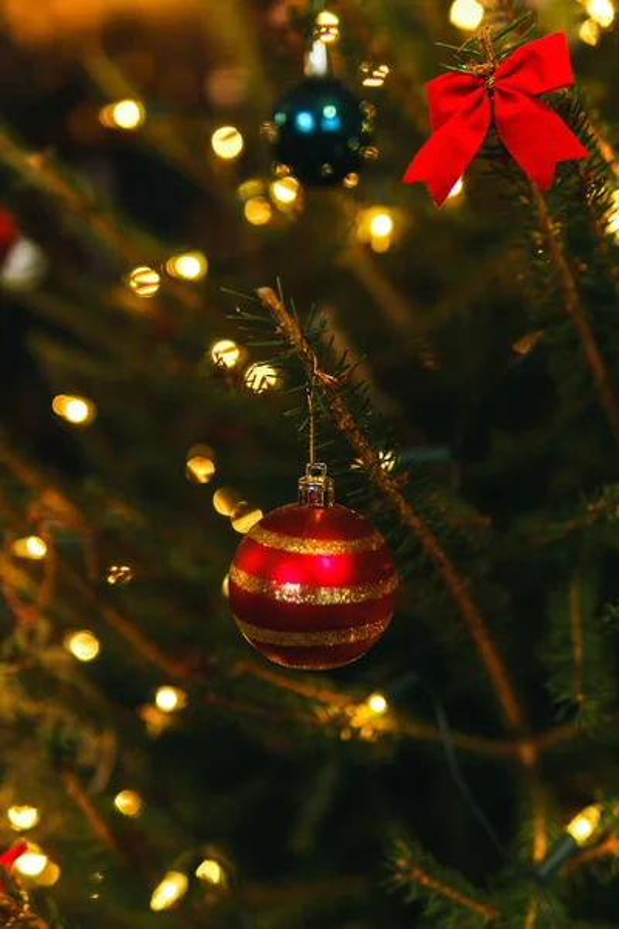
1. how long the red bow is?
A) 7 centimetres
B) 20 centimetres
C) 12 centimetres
A
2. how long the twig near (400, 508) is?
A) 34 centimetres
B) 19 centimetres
B
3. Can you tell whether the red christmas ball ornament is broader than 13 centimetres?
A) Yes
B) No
B
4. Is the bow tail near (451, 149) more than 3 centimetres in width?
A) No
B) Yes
A
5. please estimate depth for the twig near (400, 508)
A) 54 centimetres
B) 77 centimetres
A
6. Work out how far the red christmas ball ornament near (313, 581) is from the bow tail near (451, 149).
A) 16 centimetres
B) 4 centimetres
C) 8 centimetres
A
